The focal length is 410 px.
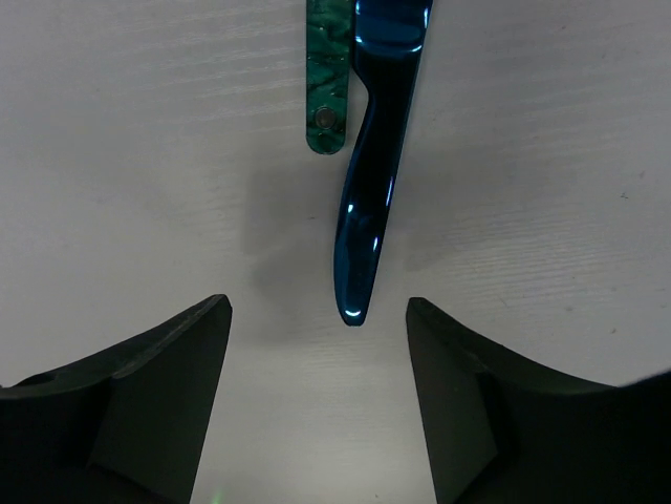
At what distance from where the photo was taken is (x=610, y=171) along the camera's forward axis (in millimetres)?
129

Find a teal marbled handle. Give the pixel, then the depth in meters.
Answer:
(326, 84), 0.114 meters

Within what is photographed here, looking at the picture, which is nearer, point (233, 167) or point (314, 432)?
point (233, 167)

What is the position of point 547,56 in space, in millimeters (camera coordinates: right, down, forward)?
(59, -55, 110)

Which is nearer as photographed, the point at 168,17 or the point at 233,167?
the point at 168,17

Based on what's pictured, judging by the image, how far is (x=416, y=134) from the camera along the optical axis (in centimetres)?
12.6

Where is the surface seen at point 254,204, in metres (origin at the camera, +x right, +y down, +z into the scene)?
(-0.027, -0.019, 0.145)

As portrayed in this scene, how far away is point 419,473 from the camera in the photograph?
0.841 ft

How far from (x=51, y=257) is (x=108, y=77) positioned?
0.085 meters

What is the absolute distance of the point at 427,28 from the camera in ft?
0.354

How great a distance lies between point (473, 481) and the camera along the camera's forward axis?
0.079m

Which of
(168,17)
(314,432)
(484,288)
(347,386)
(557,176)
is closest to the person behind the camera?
(168,17)

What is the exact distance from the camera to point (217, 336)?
0.447 ft

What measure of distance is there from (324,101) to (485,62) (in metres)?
0.046

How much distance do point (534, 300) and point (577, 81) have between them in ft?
0.275

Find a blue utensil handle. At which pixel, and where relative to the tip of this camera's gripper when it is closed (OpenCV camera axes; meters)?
(369, 189), offset (0.018, -0.040, -0.014)

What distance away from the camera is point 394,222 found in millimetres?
145

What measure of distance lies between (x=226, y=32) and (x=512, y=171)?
95 mm

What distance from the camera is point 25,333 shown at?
197 millimetres
